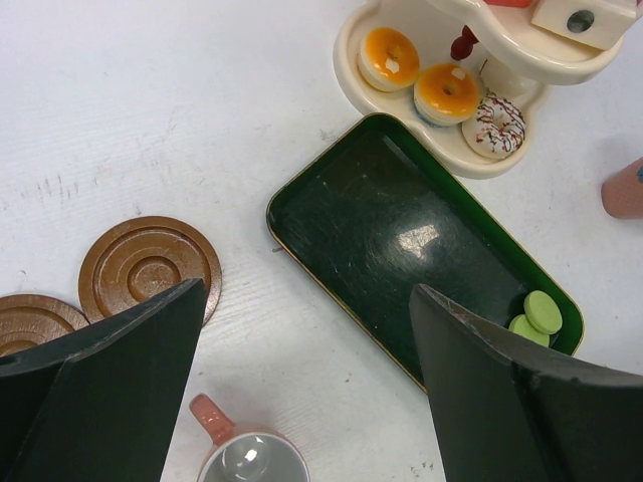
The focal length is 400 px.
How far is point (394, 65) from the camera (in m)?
0.40
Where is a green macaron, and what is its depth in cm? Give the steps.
Pixel: (544, 313)
Edge pixels: (532, 292), (553, 333)
Size in the image = √((553 - 532)² + (333 - 292)²) = 46 px
Actual size ≈ 4.4 cm
Depth = focal length · actual size / size in the image = 400 · 4.4 / 46 = 38.3 cm
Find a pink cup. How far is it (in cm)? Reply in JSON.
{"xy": [248, 452], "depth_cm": 28.2}
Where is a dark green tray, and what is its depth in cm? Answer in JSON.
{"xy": [376, 220], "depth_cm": 38.9}
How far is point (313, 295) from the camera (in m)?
0.36
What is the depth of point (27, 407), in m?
0.06
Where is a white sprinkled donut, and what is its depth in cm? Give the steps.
Pixel: (494, 133)
Edge pixels: (476, 113), (519, 148)
Size in the image = √((519 - 476)² + (148 - 113)²) = 55 px
Actual size ≈ 6.1 cm
Depth = focal length · actual size / size in the image = 400 · 6.1 / 55 = 44.4 cm
